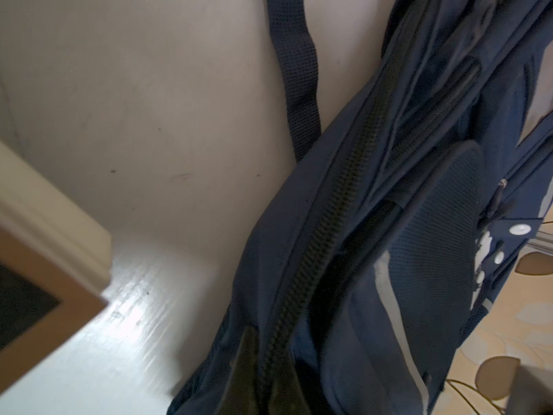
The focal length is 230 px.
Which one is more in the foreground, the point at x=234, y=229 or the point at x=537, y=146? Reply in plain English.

Of the point at x=234, y=229 and the point at x=537, y=146, the shallower in depth is the point at x=234, y=229.

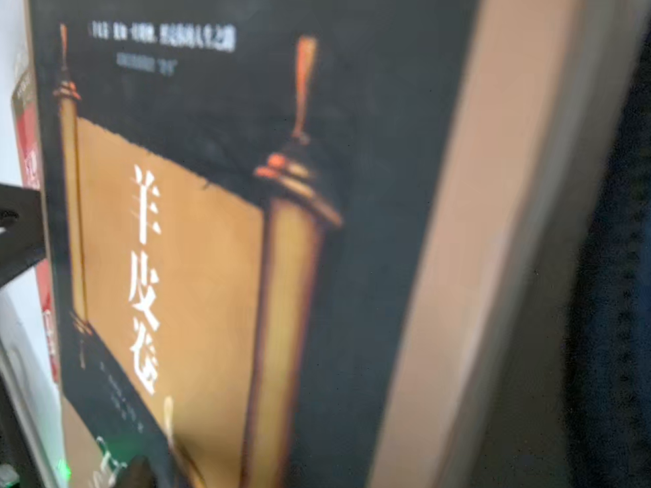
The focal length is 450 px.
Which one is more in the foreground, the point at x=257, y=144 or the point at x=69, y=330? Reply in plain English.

Of the point at x=257, y=144 and the point at x=69, y=330, the shallower in depth is the point at x=257, y=144.

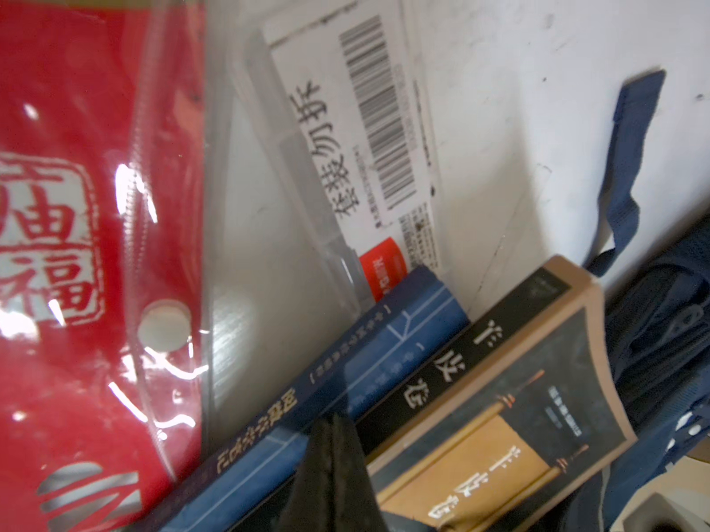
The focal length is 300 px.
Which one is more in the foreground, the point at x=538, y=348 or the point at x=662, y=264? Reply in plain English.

Of the point at x=538, y=348 and the point at x=662, y=264, the shallower in depth is the point at x=538, y=348.

